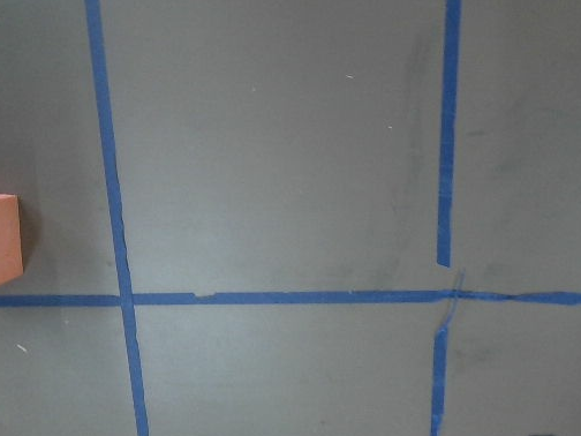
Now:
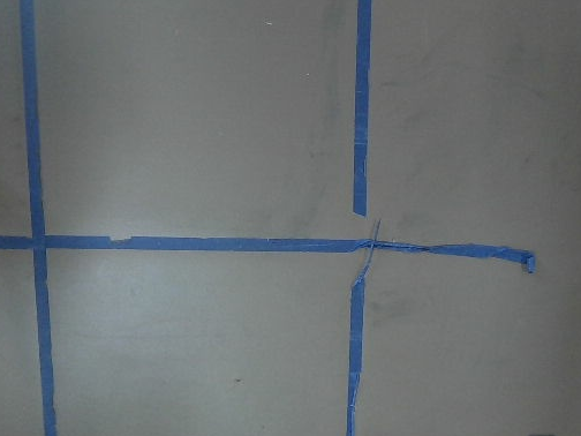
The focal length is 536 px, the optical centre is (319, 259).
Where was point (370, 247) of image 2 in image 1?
[454, 297]
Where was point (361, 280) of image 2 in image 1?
[444, 329]
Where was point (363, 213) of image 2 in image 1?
[447, 264]
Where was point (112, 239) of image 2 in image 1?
[197, 295]
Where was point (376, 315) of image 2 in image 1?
[459, 362]
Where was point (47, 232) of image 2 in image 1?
[134, 290]
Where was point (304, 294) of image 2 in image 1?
[387, 343]
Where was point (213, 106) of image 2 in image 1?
[293, 163]
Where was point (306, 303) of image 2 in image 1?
[389, 352]
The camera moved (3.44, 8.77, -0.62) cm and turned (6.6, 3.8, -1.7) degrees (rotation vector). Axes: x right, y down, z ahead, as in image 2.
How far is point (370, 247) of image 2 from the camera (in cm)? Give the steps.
Same point in image 1: (454, 297)
Lens distortion: small
Without the rotation = (454, 297) rotated by (-6.6, -3.8, 1.7) degrees = (416, 362)
Shift in y = 362 - 247 = 115 px
Pixels from centre = 362 - 259 = 103 px
Depth = (focal length * move down - pixels from centre * move ahead) / shift = (536 * 8.77 - 103 * (-0.62)) / 115 = (4700.72 - (-63.86)) / 115 = 4764.58 / 115 = 41.4 cm
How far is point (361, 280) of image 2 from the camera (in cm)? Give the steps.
Same point in image 1: (444, 329)
Lens distortion: small
Without the rotation = (444, 329) rotated by (-6.6, -3.8, 1.7) degrees = (406, 395)
Shift in y = 395 - 280 = 115 px
Pixels from centre = 395 - 259 = 136 px
Depth = (focal length * move down - pixels from centre * move ahead) / shift = (536 * 8.77 - 136 * (-0.62)) / 115 = (4700.72 - (-84.32)) / 115 = 4785.04 / 115 = 41.6 cm
